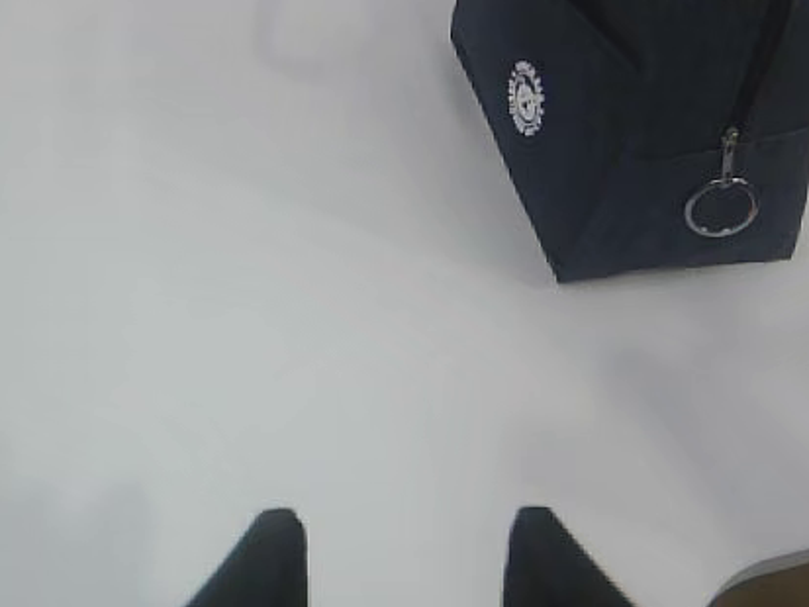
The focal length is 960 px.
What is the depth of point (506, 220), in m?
0.442
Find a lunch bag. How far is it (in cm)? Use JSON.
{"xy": [643, 63], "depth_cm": 34.5}
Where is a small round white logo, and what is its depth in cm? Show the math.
Position in the image: (523, 100)
Edge pixels: (525, 61), (525, 136)
Apparent span = 136 - 61 = 75 px
Physical span: about 3.1 cm
Depth = focal length * physical span / apparent span = 960 * 3.1 / 75 = 39.7 cm
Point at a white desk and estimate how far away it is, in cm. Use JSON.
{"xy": [116, 279], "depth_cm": 41.6}
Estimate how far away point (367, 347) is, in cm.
39.9
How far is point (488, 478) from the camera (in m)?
0.365
